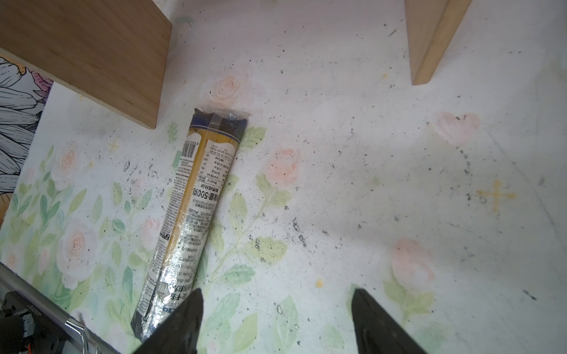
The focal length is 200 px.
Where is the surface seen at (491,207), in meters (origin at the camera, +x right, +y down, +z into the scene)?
(0.184, 0.016, 0.171)

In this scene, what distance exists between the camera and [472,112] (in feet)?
0.616

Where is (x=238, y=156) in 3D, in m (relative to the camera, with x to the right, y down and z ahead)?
(-0.055, -0.039, 0.271)

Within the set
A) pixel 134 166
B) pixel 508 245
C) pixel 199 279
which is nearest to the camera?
pixel 508 245

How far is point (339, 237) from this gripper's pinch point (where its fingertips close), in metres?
0.131

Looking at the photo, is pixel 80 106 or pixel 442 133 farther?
pixel 80 106

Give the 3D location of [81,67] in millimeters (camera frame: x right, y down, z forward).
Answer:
(-241, -138, 243)

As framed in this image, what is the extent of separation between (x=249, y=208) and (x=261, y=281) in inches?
3.19

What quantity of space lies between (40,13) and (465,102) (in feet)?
1.462

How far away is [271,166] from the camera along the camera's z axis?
25.0 centimetres

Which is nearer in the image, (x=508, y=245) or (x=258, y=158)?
(x=508, y=245)

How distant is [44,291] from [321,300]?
501mm

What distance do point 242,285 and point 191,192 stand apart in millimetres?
121

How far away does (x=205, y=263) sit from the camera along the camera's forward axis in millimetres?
258

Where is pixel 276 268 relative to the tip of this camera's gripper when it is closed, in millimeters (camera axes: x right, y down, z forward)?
(0, 35, 131)

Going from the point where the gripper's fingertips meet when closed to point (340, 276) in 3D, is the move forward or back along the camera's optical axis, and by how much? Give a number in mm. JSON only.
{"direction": "forward", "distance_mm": 107}

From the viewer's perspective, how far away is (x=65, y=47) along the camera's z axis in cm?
23.1

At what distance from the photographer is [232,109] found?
0.943ft

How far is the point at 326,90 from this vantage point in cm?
24.2

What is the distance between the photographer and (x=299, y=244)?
0.724ft

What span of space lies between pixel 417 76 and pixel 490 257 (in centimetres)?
16.6

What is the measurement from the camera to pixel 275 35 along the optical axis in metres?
0.284

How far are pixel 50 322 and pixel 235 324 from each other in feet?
1.144

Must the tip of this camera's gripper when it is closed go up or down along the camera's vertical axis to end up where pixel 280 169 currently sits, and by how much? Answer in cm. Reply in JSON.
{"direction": "up", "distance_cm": 7.1}

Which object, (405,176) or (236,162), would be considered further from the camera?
(236,162)

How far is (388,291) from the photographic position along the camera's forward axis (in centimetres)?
18.5

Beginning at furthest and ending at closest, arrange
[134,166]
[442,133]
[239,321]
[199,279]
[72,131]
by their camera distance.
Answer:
[72,131], [134,166], [199,279], [239,321], [442,133]
